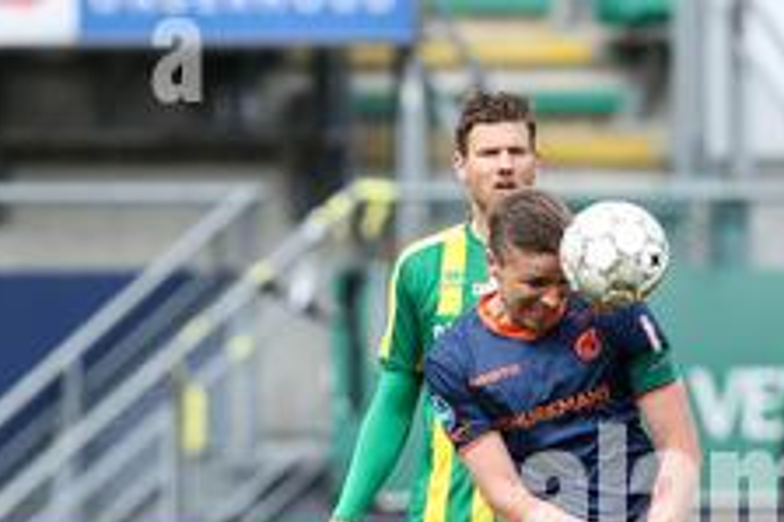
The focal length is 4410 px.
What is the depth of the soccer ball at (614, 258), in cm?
1056.2
